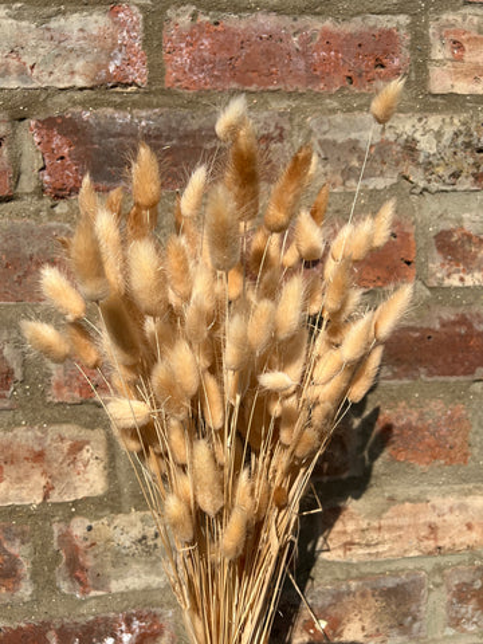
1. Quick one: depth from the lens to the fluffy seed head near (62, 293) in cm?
The depth is 85.0 centimetres.
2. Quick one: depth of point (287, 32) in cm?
The depth is 103.6 centimetres.
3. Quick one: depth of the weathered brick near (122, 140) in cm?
The depth is 102.4 centimetres.
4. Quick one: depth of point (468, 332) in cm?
The depth is 106.9 centimetres.
